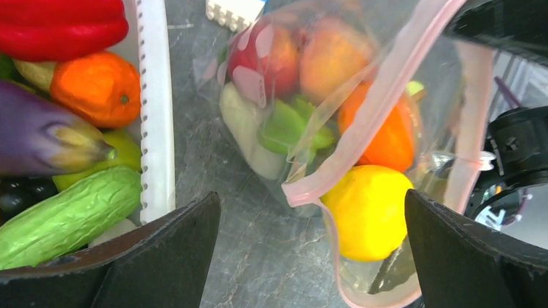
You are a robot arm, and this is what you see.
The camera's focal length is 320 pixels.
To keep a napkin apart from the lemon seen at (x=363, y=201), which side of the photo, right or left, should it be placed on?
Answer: Left
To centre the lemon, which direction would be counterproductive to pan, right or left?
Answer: Left
